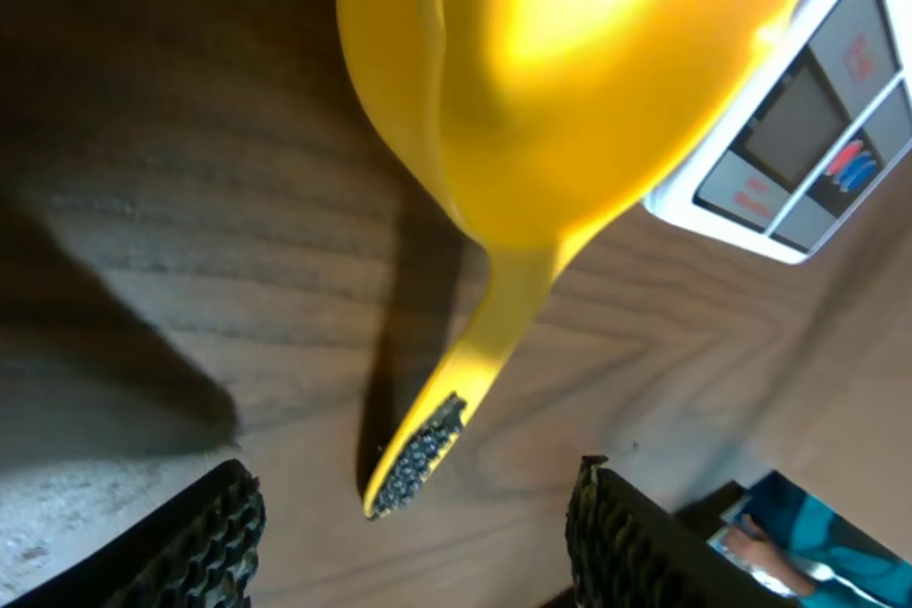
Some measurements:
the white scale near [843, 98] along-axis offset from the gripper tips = 8.3cm
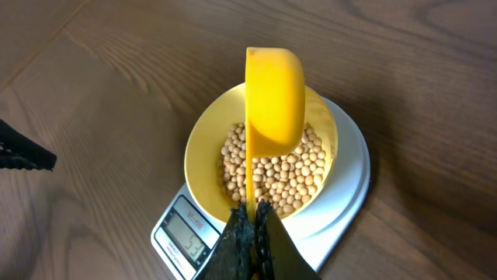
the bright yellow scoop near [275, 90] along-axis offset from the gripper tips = 3.9cm
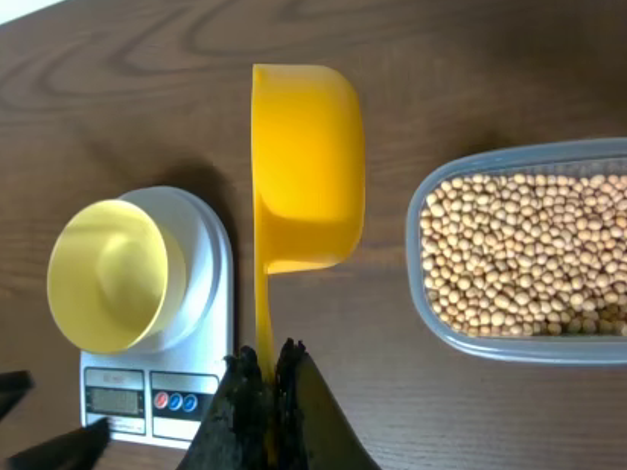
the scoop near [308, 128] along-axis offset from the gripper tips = 3.4cm
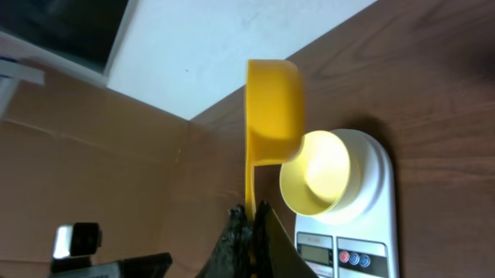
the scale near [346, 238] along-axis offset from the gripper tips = 17.7cm
